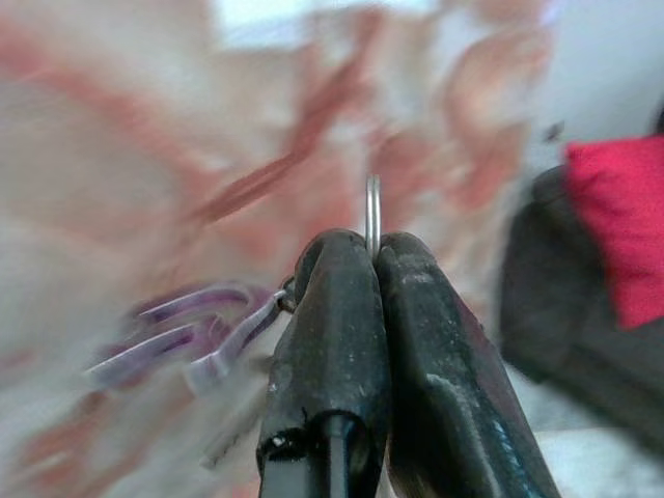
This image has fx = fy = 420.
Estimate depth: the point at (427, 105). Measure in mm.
207 mm
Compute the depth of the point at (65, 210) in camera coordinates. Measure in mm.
121 mm
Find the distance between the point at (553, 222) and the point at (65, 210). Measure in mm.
874 mm
